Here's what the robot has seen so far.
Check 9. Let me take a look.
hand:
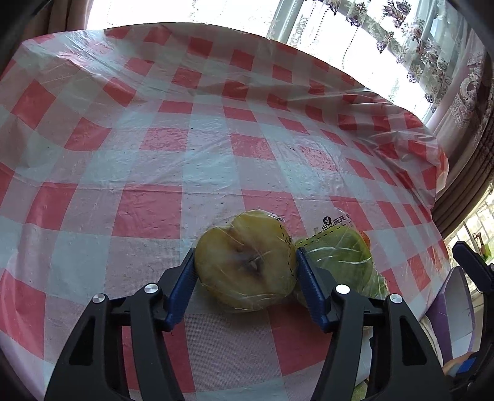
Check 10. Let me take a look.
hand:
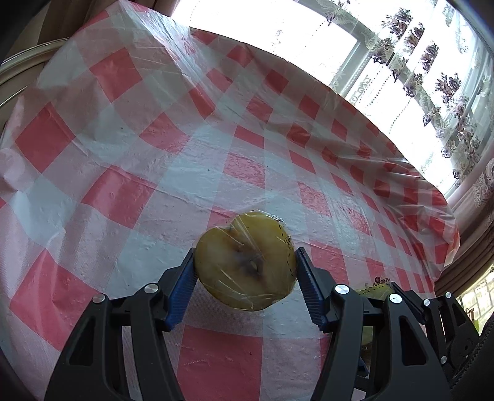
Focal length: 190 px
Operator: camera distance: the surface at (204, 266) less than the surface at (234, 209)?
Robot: Yes.
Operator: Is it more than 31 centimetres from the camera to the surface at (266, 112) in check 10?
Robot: Yes.
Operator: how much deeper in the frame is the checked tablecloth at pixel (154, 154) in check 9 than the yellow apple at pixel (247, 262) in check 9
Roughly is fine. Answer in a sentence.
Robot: With the yellow apple at pixel (247, 262) in check 9 set to zero depth, the checked tablecloth at pixel (154, 154) in check 9 sits at 8 centimetres.
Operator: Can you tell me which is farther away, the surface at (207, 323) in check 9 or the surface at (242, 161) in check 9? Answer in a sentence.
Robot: When the surface at (207, 323) in check 9 and the surface at (242, 161) in check 9 are compared by camera distance, the farther is the surface at (242, 161) in check 9.
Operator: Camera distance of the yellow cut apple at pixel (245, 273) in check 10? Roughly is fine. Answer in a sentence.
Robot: The camera sees the yellow cut apple at pixel (245, 273) in check 10 at a depth of 11 centimetres.
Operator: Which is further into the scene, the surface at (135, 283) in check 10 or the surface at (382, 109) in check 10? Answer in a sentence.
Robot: Between the surface at (135, 283) in check 10 and the surface at (382, 109) in check 10, the greater distance from the camera belongs to the surface at (382, 109) in check 10.
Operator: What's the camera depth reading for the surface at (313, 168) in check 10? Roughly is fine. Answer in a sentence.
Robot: In camera coordinates, the surface at (313, 168) in check 10 has a depth of 36 centimetres.
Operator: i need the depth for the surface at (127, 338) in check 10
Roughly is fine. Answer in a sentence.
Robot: The camera is separated from the surface at (127, 338) in check 10 by 8 centimetres.
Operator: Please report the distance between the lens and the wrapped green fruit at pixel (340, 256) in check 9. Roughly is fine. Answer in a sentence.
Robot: Seen from the camera, the wrapped green fruit at pixel (340, 256) in check 9 lies at a depth of 11 centimetres.
